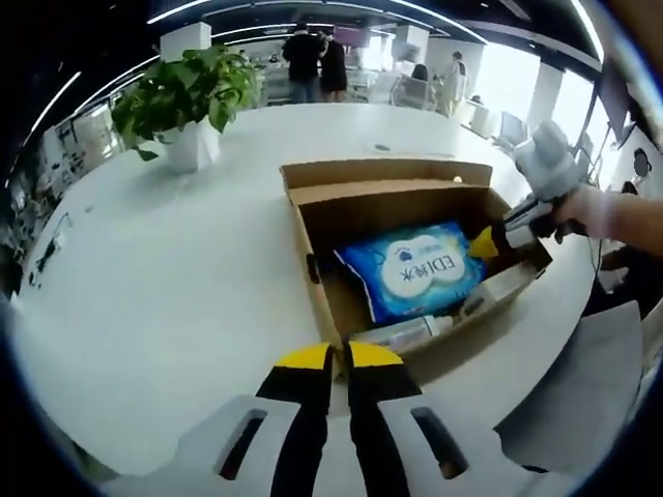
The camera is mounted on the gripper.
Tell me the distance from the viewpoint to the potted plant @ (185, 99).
26.5 centimetres.
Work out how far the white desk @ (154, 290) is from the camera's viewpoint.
21.7 centimetres.
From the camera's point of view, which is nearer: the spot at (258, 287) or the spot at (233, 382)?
The spot at (233, 382).
